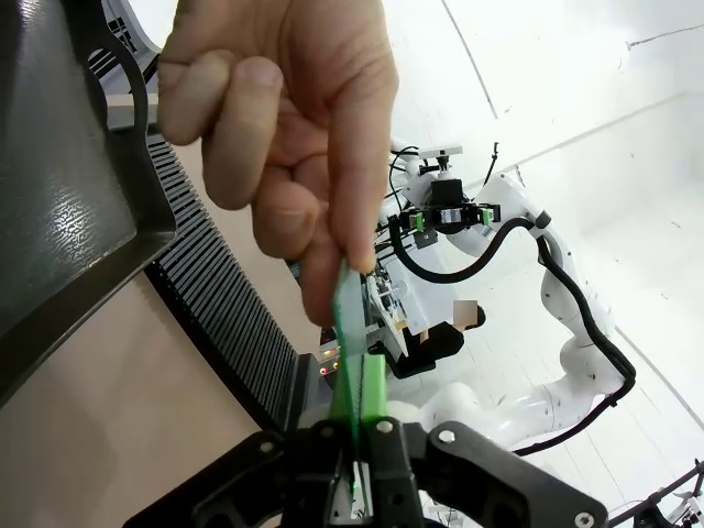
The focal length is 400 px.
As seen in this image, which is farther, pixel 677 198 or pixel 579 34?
pixel 677 198

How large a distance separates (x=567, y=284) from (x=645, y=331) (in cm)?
334.5

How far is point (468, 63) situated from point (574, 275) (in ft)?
12.19

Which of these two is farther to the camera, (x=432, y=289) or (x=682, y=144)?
(x=682, y=144)

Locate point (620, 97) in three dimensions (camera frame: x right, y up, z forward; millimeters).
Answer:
(3063, 2176, 3588)

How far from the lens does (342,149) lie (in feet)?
0.47

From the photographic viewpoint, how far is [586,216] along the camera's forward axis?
433.9 cm

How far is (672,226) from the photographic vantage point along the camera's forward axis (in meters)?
3.81

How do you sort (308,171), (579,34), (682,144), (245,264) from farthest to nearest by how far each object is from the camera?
(682,144)
(579,34)
(245,264)
(308,171)

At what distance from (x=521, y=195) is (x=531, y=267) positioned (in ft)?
13.74

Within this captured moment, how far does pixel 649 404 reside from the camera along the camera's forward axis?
8.382 ft

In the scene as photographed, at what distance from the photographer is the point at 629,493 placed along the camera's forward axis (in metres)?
2.13

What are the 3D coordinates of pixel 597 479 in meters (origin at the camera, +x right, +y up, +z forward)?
(1.785, -1.470, 2.349)

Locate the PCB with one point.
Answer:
(348, 315)

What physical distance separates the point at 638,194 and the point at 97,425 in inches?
221.49

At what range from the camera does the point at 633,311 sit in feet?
10.89

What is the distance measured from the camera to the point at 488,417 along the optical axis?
0.75m

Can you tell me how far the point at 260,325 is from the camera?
1.859 feet
